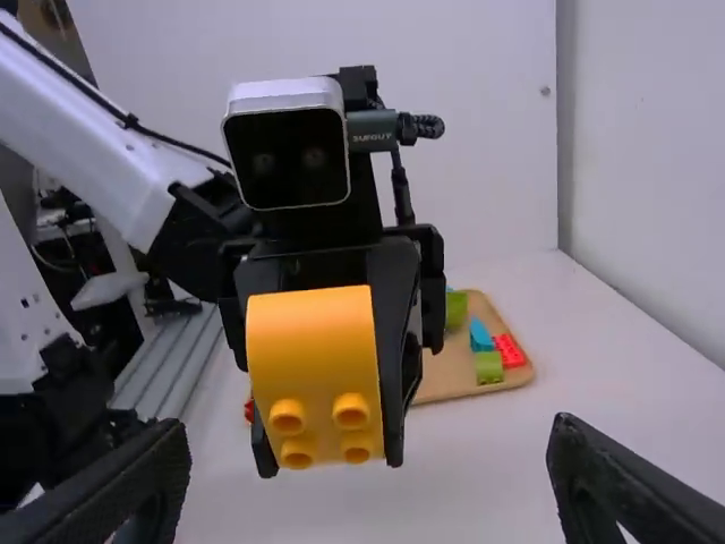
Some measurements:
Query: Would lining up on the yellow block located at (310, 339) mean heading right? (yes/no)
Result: no
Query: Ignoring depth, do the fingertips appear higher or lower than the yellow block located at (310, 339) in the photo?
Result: lower
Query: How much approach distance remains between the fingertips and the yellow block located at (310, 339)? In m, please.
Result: 0.019
